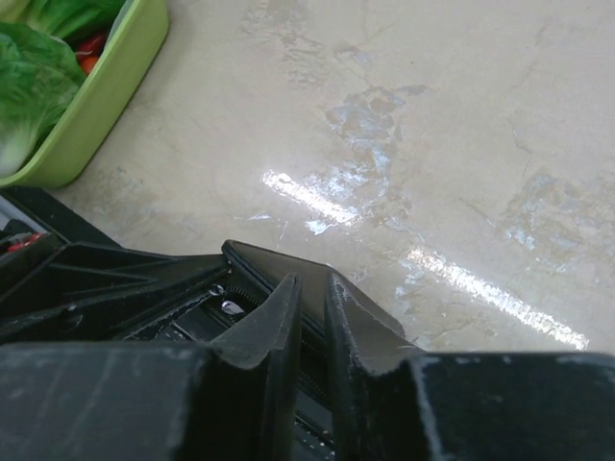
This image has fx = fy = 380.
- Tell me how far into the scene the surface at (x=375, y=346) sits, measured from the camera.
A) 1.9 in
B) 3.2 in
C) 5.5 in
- B
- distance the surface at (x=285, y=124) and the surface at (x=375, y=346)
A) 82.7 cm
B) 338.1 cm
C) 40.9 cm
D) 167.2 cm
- C
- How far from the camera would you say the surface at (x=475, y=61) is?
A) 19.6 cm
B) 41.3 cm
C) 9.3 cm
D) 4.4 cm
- B
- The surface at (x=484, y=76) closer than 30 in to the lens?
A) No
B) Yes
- B
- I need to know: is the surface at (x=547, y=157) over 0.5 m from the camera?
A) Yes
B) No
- B
